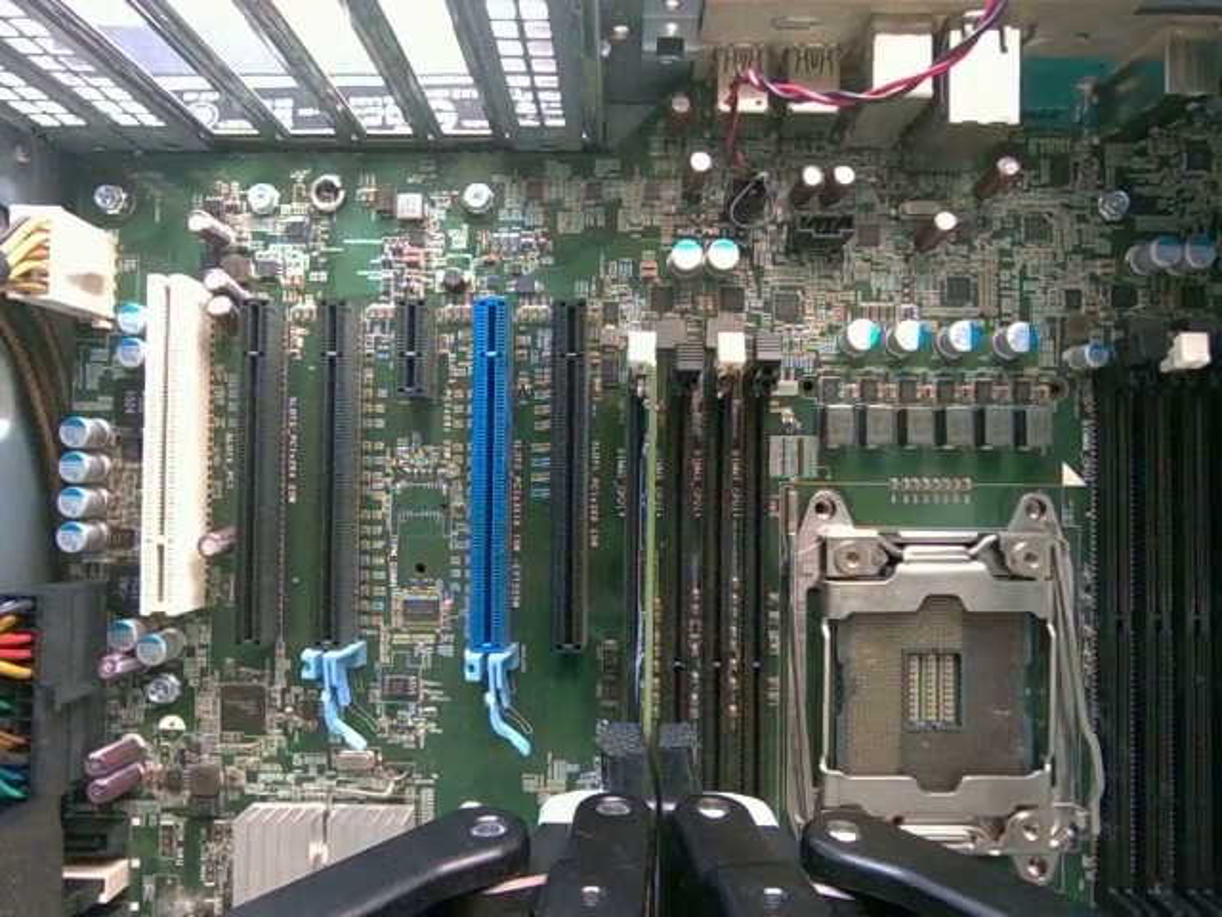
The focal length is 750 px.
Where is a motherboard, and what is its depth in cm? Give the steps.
Pixel: (634, 434)
Endpoints: (75, 525), (1096, 506)
Apparent size = √((1096 − 75)² + (525 − 506)²) = 1021 px
Actual size ≈ 27.2 cm
Depth = focal length × actual size / apparent size = 750 × 27.2 / 1021 = 20.0 cm
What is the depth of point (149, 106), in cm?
18.2
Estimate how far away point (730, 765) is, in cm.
19.6
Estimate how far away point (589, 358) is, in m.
0.201
